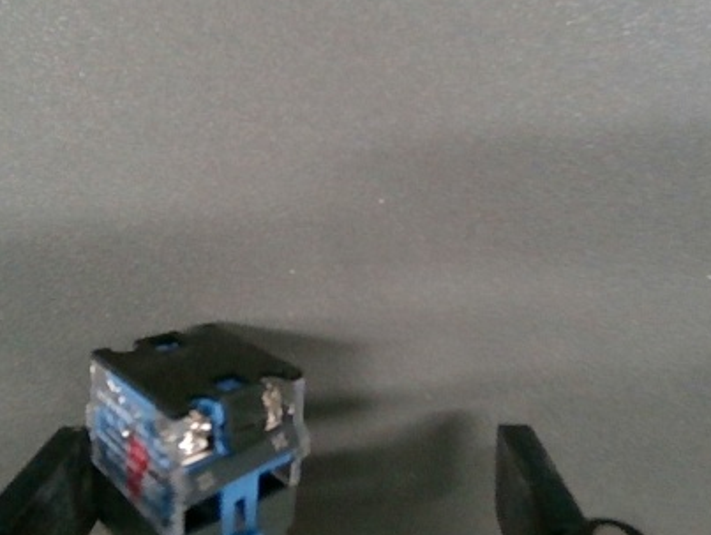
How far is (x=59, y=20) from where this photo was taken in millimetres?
142

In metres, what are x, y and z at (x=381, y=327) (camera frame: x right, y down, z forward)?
(0.006, 0.014, 0.163)

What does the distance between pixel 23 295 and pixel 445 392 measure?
0.102m

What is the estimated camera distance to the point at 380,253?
15.8 centimetres

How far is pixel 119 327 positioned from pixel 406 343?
0.068 metres

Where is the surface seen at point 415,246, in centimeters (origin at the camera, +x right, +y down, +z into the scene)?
(1.4, -0.5, 15.8)

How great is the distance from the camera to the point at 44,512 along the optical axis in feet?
0.413

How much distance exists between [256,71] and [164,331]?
6.4 cm

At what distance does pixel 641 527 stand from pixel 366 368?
0.081 meters

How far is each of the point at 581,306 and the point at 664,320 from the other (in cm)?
2.0

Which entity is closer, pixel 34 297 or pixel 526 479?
pixel 526 479

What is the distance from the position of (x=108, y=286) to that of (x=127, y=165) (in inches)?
1.15

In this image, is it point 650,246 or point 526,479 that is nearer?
point 526,479

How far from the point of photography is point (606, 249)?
160 millimetres

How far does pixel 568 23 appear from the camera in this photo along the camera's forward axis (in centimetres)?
14.7

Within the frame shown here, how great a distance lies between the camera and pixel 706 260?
161 millimetres

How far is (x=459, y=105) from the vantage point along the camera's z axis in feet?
0.494

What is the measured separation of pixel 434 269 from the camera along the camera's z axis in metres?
0.160

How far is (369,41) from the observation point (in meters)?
0.146

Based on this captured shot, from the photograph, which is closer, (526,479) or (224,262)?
(526,479)

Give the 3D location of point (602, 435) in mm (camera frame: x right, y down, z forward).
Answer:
(60, 40, 171)
